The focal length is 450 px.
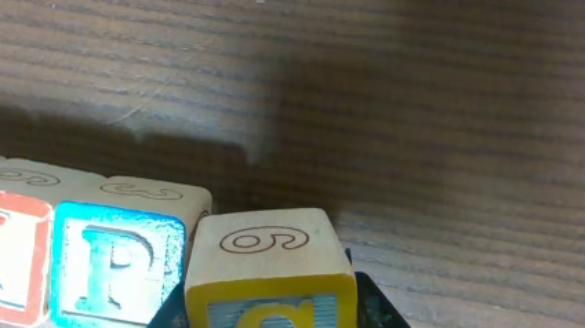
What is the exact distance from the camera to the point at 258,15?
0.115 metres

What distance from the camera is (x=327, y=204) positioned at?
0.122 m

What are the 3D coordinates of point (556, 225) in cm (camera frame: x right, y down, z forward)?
(6.9, 1.6, 12.3)

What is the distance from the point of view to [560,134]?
0.390 feet

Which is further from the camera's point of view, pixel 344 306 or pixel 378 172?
pixel 378 172

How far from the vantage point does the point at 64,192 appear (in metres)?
0.099

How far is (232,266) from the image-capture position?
7.9cm

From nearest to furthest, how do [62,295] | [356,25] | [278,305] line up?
[278,305]
[62,295]
[356,25]

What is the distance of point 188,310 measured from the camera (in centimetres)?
7.3

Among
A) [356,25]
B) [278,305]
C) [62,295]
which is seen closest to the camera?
[278,305]

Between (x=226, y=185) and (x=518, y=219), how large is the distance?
0.078m

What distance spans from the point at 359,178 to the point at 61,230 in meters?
0.074

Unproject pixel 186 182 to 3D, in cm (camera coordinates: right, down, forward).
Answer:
(-2.9, 0.5, 12.2)

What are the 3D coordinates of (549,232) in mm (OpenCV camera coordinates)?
(68, 18, 123)

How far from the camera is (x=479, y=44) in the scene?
11.6cm

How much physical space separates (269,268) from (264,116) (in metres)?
0.051

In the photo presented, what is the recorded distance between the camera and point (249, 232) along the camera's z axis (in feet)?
0.308

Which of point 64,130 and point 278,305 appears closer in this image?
point 278,305

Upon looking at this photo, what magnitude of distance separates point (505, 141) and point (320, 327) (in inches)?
2.92

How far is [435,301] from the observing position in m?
0.126

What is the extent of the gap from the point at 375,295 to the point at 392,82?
0.198 feet

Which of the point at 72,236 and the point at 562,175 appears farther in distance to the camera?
the point at 562,175

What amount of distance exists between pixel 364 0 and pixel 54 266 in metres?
0.097
